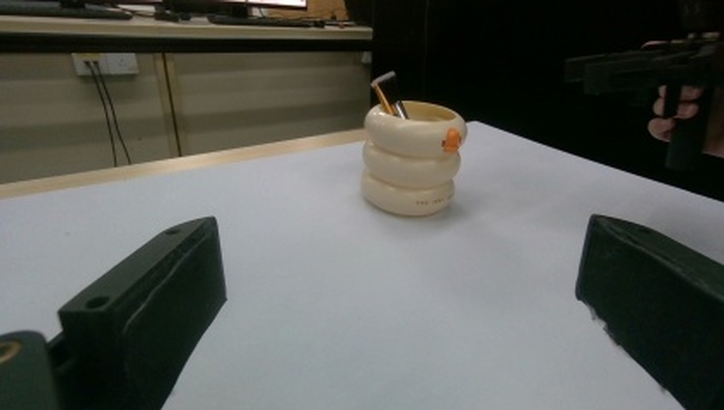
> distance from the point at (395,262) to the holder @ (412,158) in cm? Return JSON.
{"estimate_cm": 10.1}
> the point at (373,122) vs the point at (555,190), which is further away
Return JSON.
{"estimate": "point at (555,190)"}
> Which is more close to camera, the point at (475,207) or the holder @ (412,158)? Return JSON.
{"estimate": "holder @ (412,158)"}
